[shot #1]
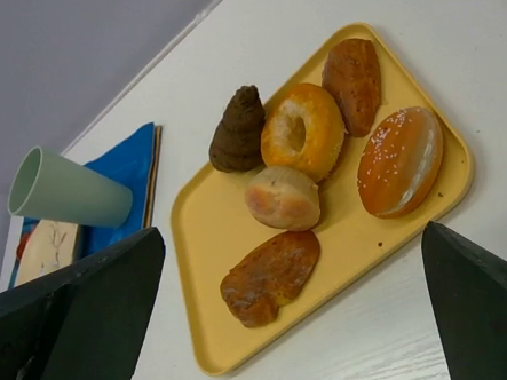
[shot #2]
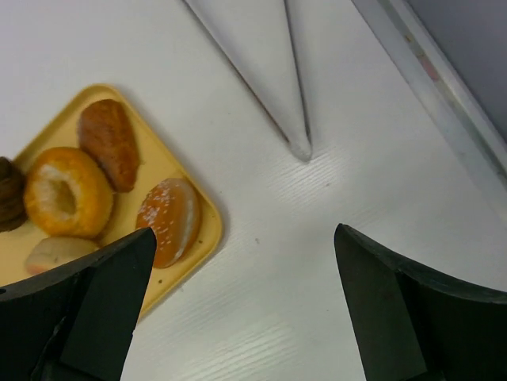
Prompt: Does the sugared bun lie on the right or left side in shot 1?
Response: right

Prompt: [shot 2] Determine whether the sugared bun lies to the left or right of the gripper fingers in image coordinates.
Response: left

